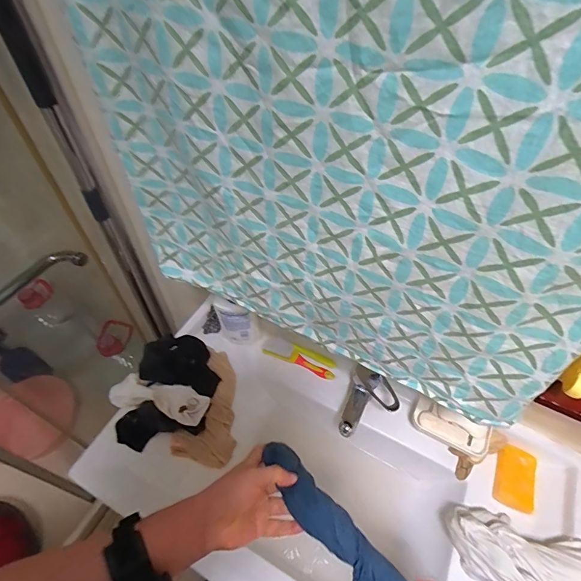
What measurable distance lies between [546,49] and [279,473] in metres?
0.475

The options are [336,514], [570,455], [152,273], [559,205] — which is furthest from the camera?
[152,273]

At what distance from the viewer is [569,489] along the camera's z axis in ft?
2.152

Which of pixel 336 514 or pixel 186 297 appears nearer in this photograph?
pixel 336 514

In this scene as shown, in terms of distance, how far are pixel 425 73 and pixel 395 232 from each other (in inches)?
5.10

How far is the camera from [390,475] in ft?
2.567

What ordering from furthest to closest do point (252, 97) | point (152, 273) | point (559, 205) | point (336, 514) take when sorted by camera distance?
point (152, 273) → point (336, 514) → point (252, 97) → point (559, 205)

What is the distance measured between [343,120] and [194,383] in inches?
25.28

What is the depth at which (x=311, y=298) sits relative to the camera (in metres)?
0.486

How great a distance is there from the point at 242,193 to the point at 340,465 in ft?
2.152

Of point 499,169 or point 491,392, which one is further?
point 491,392

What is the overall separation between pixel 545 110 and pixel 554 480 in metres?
0.706

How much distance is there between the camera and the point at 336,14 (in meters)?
0.257

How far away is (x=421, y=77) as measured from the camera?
0.261m

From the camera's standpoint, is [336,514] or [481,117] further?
[336,514]

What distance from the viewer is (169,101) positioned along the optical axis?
1.226ft

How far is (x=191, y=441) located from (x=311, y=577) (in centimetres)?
32.5

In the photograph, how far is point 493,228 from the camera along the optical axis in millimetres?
292

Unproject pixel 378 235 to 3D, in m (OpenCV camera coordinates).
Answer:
(0.084, -0.052, 0.363)

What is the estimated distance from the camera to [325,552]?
2.316 feet

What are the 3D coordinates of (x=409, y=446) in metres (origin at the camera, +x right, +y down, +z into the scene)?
(0.246, 0.323, 0.786)

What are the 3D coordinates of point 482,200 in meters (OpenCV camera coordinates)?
(0.142, -0.066, 0.280)

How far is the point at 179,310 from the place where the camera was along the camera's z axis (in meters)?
1.110
